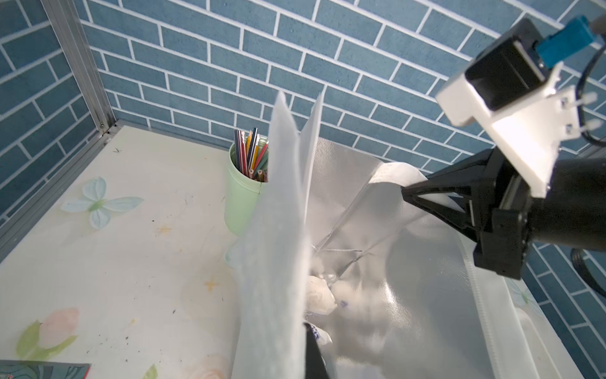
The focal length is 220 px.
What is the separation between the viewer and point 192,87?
1.625 ft

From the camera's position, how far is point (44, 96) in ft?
1.346

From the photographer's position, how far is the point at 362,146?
0.594m

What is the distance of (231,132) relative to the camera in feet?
1.869

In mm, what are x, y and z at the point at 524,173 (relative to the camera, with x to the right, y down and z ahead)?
(126, -8, 128)

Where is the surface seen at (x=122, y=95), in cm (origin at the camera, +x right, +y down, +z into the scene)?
(-42.3, -20.5, 50.8)

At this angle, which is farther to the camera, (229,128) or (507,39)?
(229,128)

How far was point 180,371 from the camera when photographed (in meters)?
0.273

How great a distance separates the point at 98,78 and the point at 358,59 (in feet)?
1.817

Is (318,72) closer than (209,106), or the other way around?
(318,72)

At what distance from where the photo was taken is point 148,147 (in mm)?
502

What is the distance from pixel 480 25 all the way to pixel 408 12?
0.137 meters

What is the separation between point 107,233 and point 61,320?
0.129m

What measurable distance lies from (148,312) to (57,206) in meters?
0.250

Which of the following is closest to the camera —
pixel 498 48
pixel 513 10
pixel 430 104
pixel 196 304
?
pixel 498 48

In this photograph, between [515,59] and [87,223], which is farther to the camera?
[87,223]

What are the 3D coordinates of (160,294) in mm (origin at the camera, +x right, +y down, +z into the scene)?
(-224, 155, 323)

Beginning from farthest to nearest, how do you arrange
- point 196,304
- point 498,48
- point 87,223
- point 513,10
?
1. point 513,10
2. point 87,223
3. point 196,304
4. point 498,48

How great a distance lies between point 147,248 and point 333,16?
0.505m

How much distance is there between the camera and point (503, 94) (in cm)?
11.4

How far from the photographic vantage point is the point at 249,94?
19.89 inches

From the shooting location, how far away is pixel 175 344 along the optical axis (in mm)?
290

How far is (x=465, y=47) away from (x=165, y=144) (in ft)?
2.191
